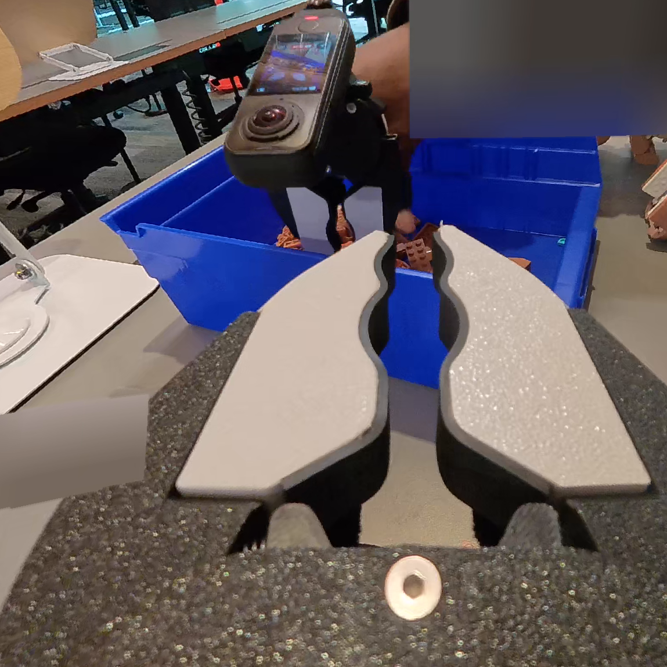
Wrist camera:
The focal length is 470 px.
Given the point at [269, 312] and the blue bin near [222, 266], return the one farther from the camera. the blue bin near [222, 266]
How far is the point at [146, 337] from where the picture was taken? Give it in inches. approx. 15.6 in
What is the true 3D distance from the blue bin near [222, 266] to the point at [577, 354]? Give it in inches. approx. 9.8 in
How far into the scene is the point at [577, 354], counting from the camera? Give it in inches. approx. 3.1 in
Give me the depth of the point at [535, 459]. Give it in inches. approx. 2.6 in
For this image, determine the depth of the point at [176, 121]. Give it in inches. approx. 93.3 in
